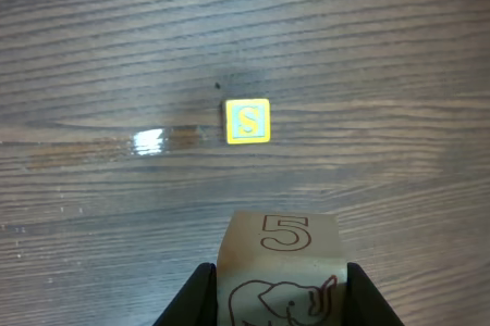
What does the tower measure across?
3.3 cm
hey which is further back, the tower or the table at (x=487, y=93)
the table
